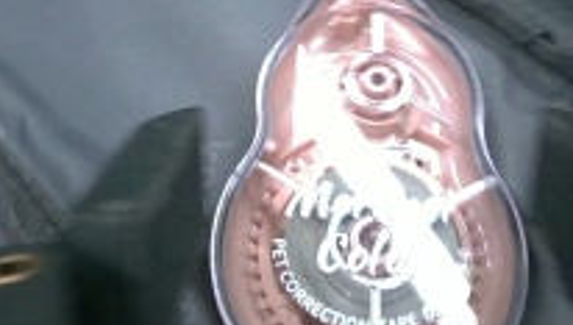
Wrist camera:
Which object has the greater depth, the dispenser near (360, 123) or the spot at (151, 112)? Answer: spot at (151, 112)
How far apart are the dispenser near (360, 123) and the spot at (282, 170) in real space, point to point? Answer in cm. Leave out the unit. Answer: 1.4
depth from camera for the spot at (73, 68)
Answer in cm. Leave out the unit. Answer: 12.4
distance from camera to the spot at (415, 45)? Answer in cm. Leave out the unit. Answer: 9.7
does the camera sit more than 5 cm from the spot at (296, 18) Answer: yes
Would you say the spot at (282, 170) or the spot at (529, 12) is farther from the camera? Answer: spot at (529, 12)
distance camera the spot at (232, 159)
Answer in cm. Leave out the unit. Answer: 9.9
